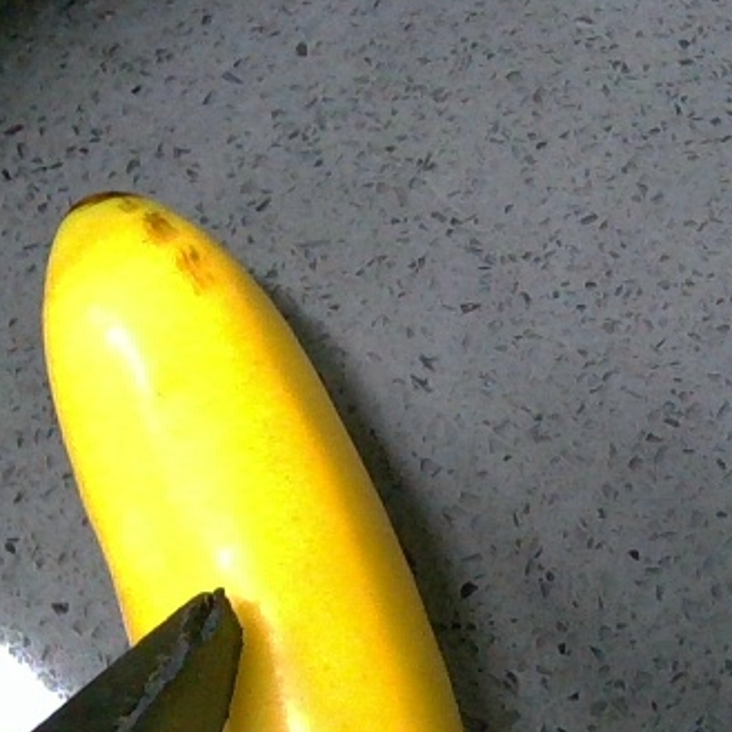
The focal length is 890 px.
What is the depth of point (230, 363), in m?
0.122
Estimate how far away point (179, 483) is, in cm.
11.1
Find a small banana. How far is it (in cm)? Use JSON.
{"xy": [221, 477], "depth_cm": 11.3}
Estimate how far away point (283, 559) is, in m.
0.111
